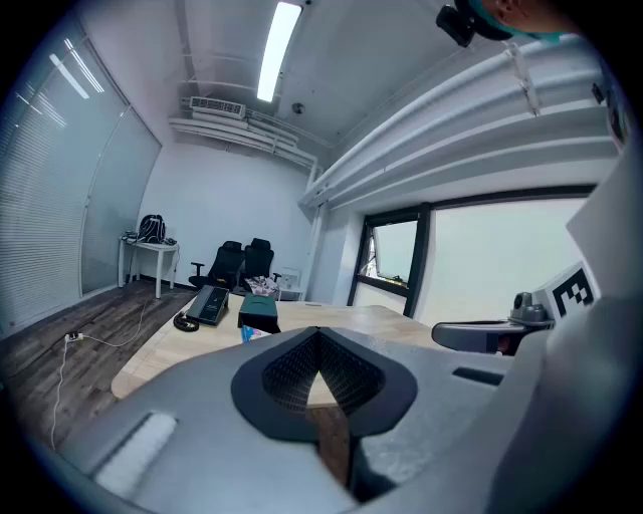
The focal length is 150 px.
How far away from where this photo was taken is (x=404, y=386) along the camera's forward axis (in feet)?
0.16

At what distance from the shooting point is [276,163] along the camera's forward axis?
2.66m

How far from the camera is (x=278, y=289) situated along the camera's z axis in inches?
92.74

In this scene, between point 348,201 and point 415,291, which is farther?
point 348,201

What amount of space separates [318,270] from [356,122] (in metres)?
2.65

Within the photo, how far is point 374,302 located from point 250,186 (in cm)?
280.6

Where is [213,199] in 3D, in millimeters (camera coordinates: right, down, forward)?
(-1877, -984, 2245)

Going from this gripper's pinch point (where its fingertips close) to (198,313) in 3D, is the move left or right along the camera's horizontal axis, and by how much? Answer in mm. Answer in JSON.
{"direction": "left", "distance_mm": 468}

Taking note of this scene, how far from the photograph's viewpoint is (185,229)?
2.07 m

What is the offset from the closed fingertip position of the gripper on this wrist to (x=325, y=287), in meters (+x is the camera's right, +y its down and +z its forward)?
(0.059, 0.462, 2.264)

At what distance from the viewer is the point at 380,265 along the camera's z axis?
85.52 inches

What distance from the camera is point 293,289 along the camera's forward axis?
2550 mm

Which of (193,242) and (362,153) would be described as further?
(193,242)

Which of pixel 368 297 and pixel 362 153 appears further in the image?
pixel 368 297

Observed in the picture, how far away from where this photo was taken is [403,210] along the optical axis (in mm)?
1571

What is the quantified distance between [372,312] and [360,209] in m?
1.39

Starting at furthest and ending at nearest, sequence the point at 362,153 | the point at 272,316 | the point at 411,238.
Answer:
the point at 411,238 → the point at 362,153 → the point at 272,316

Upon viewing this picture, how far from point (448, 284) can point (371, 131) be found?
2.16 meters

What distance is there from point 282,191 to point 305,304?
2.45 metres

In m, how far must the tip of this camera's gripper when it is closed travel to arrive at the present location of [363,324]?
0.81

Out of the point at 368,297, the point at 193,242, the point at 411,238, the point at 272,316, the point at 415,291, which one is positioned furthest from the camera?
the point at 193,242

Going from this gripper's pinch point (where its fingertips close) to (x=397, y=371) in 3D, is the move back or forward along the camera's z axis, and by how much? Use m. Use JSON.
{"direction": "back", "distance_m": 0.055}

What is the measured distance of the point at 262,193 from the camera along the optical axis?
8.539 ft

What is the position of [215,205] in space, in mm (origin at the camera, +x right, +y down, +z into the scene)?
(-1837, -876, 2268)

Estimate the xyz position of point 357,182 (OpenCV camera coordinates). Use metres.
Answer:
(0.415, -0.837, 1.608)

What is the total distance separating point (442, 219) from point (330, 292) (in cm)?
168.3

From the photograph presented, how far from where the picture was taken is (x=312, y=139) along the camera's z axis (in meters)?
2.31
